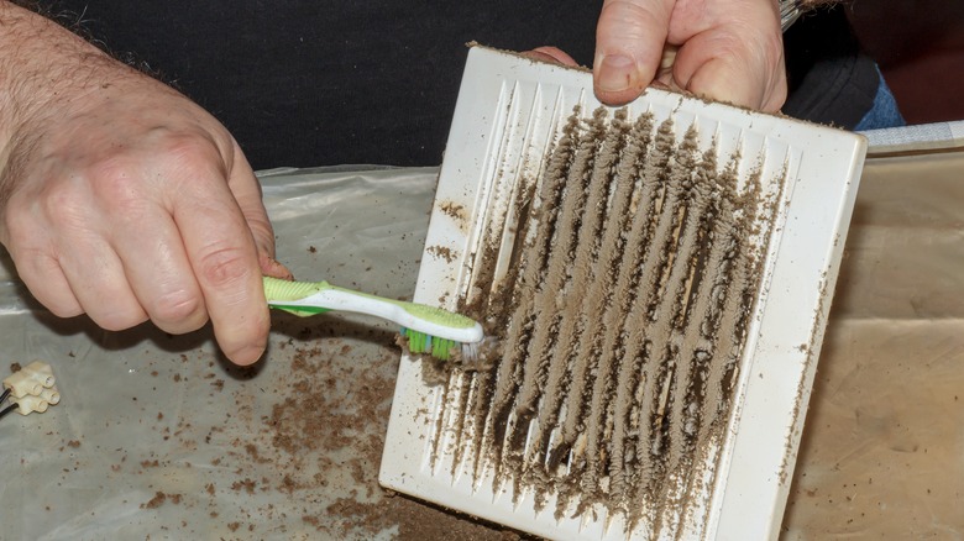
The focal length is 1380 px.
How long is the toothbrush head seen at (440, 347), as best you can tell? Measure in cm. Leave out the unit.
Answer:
2.9
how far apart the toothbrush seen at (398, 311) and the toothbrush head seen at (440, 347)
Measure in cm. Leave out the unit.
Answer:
2.6
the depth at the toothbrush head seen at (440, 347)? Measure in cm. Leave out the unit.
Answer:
48.0
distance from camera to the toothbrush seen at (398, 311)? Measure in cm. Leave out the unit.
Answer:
46.3
